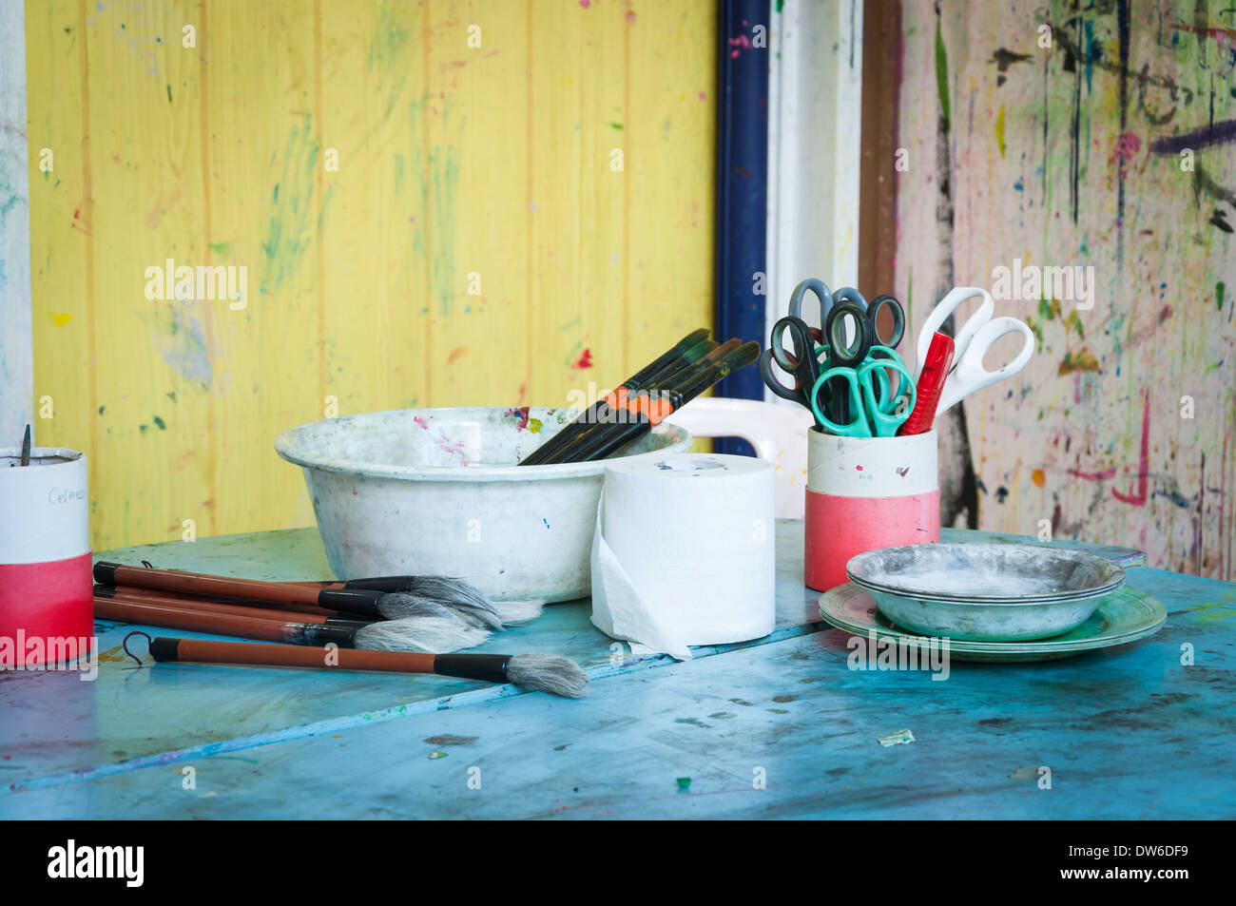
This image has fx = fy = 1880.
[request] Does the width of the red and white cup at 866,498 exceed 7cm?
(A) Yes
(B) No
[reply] A
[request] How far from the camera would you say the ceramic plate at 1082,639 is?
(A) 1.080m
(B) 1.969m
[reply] A
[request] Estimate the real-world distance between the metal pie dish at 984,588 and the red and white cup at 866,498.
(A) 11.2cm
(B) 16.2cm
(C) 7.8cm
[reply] A
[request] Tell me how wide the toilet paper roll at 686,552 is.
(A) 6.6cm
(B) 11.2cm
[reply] B
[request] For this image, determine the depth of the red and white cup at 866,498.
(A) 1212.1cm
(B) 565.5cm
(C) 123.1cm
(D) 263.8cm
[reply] C
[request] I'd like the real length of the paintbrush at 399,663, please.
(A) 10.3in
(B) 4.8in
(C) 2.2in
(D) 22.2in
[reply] A
